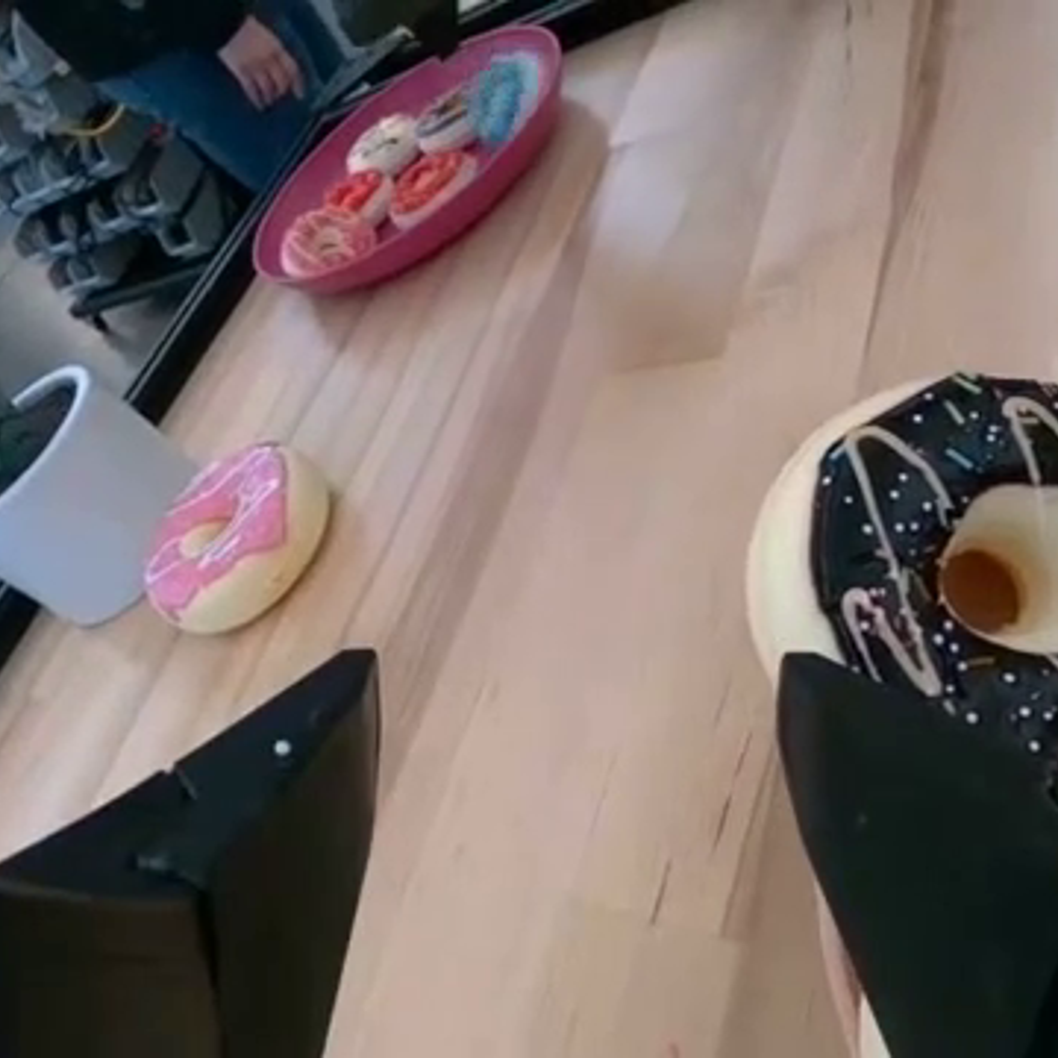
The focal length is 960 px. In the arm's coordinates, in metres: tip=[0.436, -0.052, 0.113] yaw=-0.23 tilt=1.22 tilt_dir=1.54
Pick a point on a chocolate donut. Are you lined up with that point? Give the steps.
Chocolate donut: at (1015, 592)
Where the gripper would land if lowered vertically: (852, 1038)
Offset right in the image ≈ 0.056 m
Offset up in the image ≈ 0.052 m
Image right, in the arm's axes = (cos(yaw), sin(yaw)) = (cos(-0.23), sin(-0.23)) = (0.974, -0.228)
Image up, in the arm's axes = (-sin(yaw), cos(yaw)) = (0.228, 0.974)
Move = offset right × image right + offset up × image up = 0.056 × (0.974, -0.228) + 0.052 × (0.228, 0.974) = (0.066, 0.038) m
Target = tip + move = (0.436, -0.052) + (0.066, 0.038) = (0.502, -0.014) m
Length of the move = √(0.066² + 0.038²) = 0.076 m
Lined up (within 0.02 m)? 0.076 ≥ 0.02, so no
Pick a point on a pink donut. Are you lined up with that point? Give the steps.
Pink donut: at (239, 533)
Where the gripper would land if lowered vertically: (852, 1038)
Offset right in the image ≈ -0.166 m
Offset up in the image ≈ 0.191 m
Image right, in the arm's axes = (cos(yaw), sin(yaw)) = (cos(-0.23), sin(-0.23)) = (0.974, -0.228)
Image up, in the arm's axes = (-sin(yaw), cos(yaw)) = (0.228, 0.974)
Move = offset right × image right + offset up × image up = -0.166 × (0.974, -0.228) + 0.191 × (0.228, 0.974) = (-0.118, 0.224) m
Target = tip + move = (0.436, -0.052) + (-0.118, 0.224) = (0.318, 0.172) m
Length of the move = √((-0.118)² + 0.224²) = 0.253 m
Lined up (within 0.02 m)? 0.253 ≥ 0.02, so no
